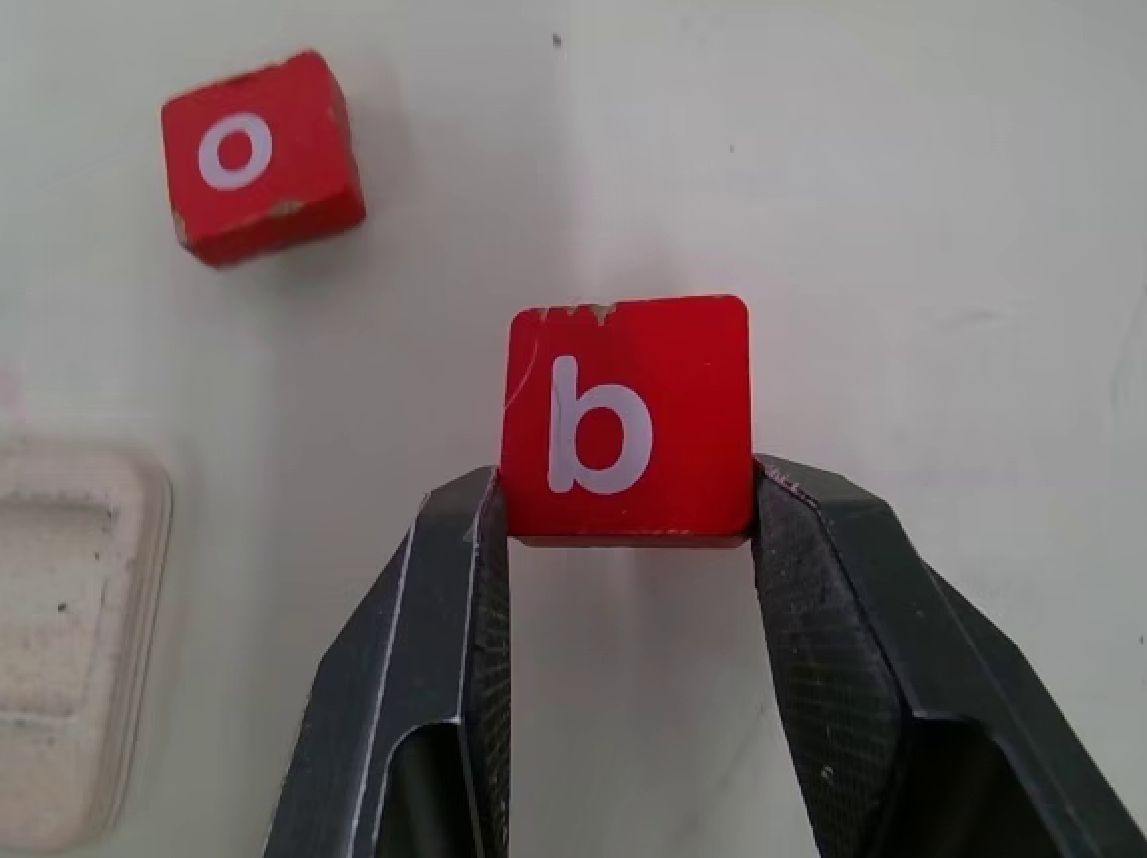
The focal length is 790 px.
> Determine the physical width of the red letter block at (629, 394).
About 0.032 m.
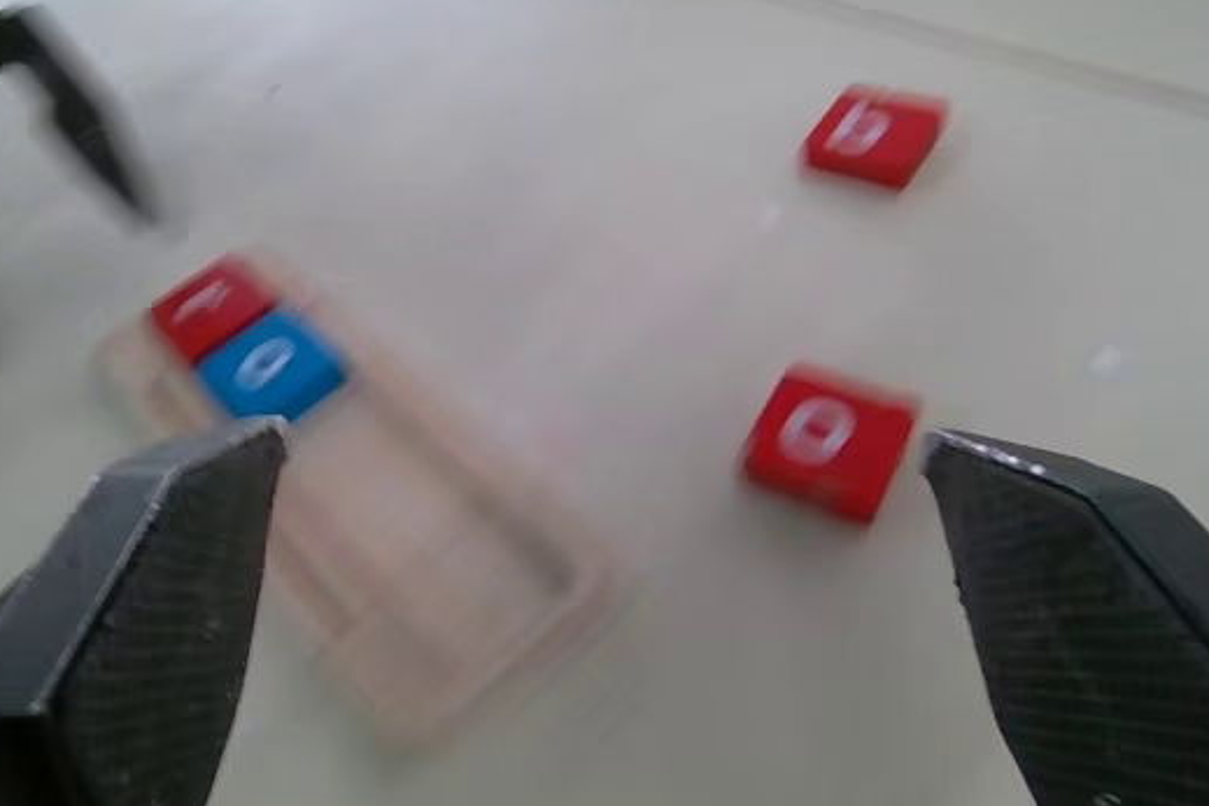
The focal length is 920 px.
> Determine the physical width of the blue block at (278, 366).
About 0.033 m.
